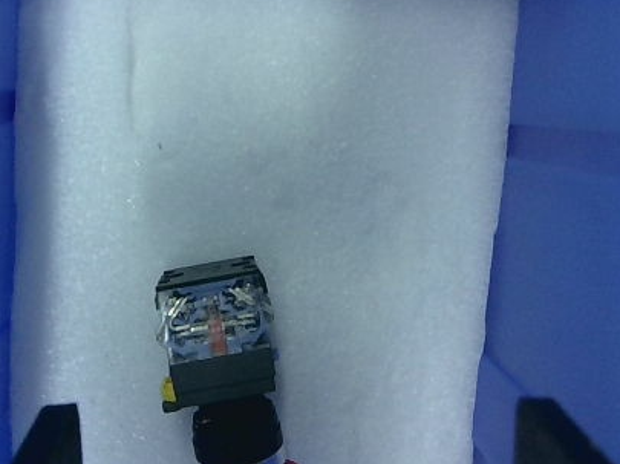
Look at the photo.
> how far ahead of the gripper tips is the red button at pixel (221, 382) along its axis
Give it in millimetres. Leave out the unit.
55
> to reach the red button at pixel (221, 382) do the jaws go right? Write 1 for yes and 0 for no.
0
